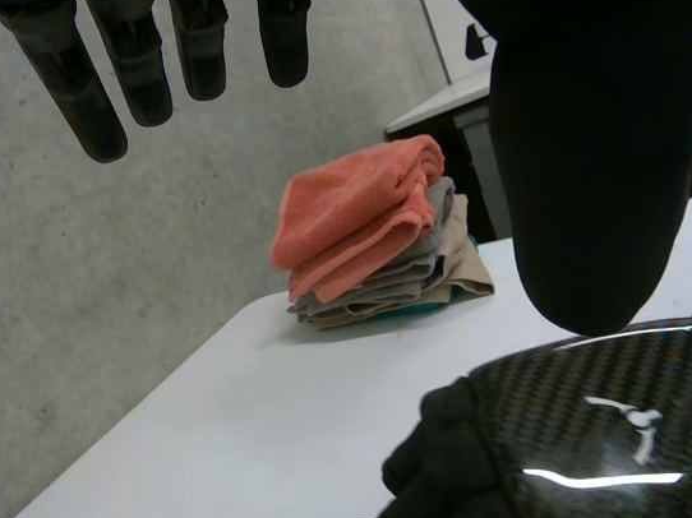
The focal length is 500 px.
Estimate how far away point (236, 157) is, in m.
1.031
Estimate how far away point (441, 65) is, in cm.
246.8
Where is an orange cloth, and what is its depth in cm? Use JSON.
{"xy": [333, 202], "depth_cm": 56.5}
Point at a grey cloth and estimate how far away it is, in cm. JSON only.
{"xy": [401, 278], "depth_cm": 55.9}
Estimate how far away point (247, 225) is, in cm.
101.5
